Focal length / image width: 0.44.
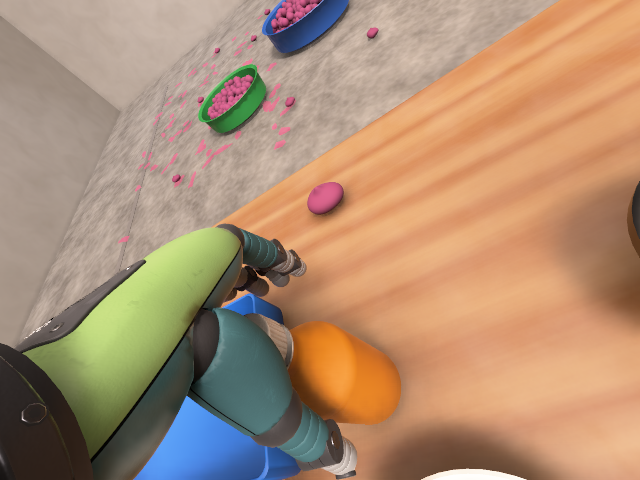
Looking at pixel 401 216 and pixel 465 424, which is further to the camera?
pixel 401 216

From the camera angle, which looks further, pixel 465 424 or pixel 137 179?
pixel 137 179

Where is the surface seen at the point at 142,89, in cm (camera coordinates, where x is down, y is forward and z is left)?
(-277.0, 545.4, 326.7)

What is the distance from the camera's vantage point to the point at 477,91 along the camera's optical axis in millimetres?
338

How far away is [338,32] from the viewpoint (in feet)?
8.135

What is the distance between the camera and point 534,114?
28.8cm

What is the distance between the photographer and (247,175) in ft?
6.899

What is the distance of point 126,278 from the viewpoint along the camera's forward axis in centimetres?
9.2

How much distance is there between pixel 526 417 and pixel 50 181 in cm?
514.0

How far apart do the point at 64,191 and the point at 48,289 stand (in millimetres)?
1548

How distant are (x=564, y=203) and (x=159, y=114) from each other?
4.847 m

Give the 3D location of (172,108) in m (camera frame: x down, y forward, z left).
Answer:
(-1.743, 3.929, 1.955)

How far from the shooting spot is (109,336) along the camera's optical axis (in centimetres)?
7.0

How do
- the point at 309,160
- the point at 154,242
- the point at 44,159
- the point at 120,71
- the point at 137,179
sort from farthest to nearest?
1. the point at 120,71
2. the point at 44,159
3. the point at 137,179
4. the point at 154,242
5. the point at 309,160

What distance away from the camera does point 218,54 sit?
13.349ft

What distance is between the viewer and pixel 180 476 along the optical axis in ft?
0.948

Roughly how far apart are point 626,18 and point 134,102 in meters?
6.709

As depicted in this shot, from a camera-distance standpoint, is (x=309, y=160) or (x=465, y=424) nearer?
(x=465, y=424)

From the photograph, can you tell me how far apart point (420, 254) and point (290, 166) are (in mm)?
1702

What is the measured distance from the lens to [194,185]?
8.073 ft

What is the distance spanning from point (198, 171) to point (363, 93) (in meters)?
1.526

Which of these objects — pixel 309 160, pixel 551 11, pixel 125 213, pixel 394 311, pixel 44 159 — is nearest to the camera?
pixel 394 311

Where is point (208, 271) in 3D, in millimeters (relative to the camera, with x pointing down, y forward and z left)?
(11, 104, 39)
